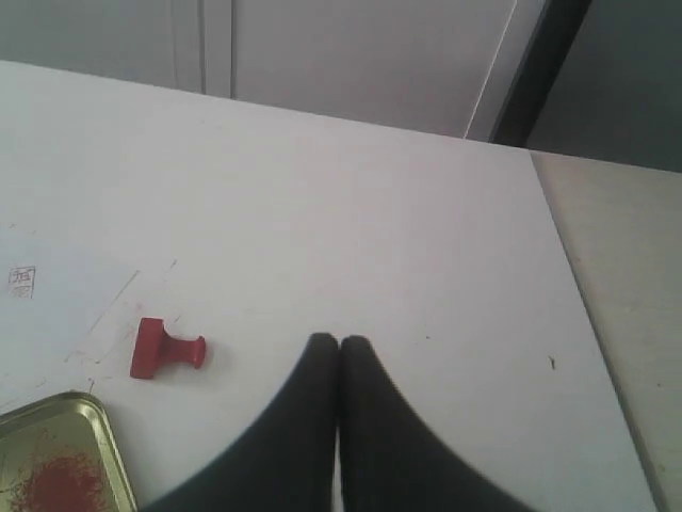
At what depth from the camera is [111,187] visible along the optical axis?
563 mm

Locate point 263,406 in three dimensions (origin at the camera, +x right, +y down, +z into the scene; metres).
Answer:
(-0.059, 0.134, 0.408)

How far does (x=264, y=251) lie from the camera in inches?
20.72

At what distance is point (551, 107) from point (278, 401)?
931mm

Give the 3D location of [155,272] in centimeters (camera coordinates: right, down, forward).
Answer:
(-17.1, 3.6, 48.8)

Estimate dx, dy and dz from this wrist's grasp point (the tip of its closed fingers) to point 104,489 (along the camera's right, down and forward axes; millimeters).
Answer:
(-154, 136, 230)

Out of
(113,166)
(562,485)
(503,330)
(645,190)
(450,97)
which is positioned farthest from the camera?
(450,97)

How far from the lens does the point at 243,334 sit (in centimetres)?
45.2

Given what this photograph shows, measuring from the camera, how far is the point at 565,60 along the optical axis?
0.842 metres

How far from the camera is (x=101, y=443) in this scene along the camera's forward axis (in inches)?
14.61

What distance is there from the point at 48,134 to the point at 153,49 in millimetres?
332

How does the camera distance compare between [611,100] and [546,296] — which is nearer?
[546,296]

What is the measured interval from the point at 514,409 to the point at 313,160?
0.362 meters

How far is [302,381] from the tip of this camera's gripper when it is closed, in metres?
0.028

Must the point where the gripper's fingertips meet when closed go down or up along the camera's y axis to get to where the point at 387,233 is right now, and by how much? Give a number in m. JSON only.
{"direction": "up", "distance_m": 0.033}

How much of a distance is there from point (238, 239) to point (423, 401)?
0.239 m

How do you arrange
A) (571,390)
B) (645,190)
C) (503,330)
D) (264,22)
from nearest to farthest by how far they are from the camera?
(571,390) → (503,330) → (645,190) → (264,22)

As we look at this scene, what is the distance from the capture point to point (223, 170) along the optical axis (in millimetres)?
610

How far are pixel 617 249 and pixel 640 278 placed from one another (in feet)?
0.150

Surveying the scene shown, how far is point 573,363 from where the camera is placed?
1.575ft

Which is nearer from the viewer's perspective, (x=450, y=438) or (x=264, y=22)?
(x=450, y=438)

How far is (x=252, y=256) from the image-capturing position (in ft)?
1.703

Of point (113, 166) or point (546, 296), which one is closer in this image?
point (546, 296)

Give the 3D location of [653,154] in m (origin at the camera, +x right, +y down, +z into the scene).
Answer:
(0.555, -0.141, 0.937)

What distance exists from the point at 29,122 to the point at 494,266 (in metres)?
0.559

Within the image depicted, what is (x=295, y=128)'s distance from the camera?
27.39 inches

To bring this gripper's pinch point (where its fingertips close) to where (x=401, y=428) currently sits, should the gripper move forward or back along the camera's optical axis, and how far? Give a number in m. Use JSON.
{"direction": "back", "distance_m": 0.043}
